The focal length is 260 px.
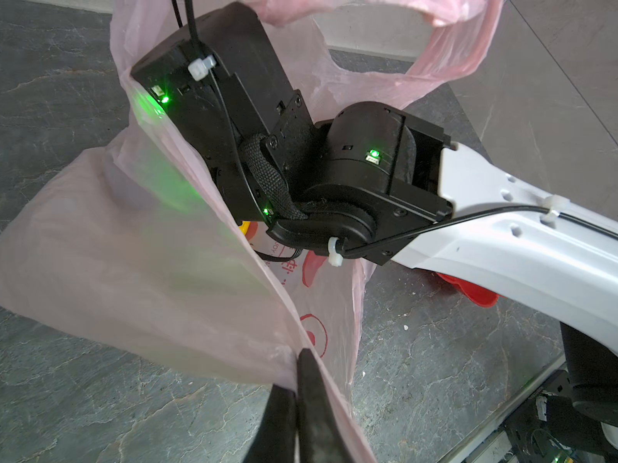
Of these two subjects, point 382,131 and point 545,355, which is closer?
point 382,131

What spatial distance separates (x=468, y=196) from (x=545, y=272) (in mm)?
52

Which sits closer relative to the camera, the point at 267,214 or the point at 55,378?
the point at 267,214

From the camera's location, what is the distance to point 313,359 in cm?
8.3

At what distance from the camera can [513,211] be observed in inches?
5.07

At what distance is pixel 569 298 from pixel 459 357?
1.130 ft

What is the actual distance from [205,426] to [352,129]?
0.985 feet

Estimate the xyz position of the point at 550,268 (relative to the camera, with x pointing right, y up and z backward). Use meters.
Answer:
(0.116, -0.017, -0.131)

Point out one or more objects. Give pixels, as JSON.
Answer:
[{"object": "plastic bag", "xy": [129, 261]}]

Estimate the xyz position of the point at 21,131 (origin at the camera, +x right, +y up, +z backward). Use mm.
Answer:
(-335, 108, -282)

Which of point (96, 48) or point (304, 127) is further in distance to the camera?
point (96, 48)

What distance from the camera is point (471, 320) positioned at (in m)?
0.468

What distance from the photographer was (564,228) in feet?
0.424

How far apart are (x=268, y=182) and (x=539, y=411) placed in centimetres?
56.5

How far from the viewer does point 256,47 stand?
117 mm

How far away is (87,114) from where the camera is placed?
31.9 centimetres

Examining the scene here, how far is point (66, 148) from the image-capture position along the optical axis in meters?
0.296

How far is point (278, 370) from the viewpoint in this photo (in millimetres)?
85
